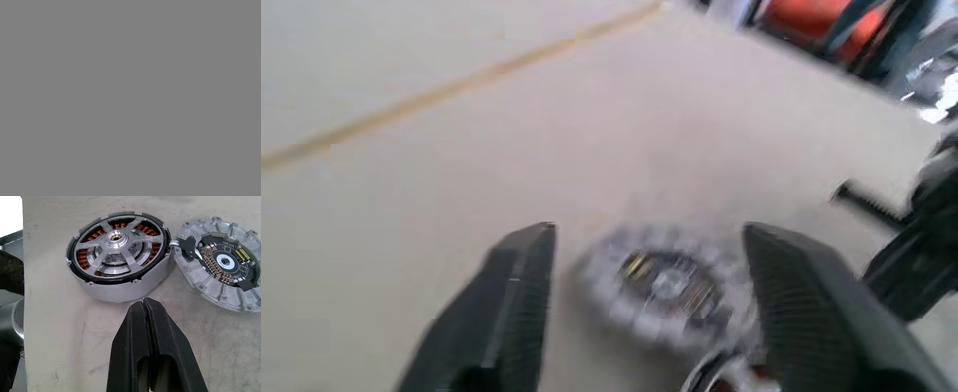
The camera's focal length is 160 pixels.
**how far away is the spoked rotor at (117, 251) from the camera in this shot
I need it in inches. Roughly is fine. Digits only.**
6

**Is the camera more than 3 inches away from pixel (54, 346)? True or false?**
true

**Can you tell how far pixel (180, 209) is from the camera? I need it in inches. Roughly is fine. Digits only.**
8

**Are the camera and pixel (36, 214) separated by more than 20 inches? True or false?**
false

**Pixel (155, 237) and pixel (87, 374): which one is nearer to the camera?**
pixel (87, 374)

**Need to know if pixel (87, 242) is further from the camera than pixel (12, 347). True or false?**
false

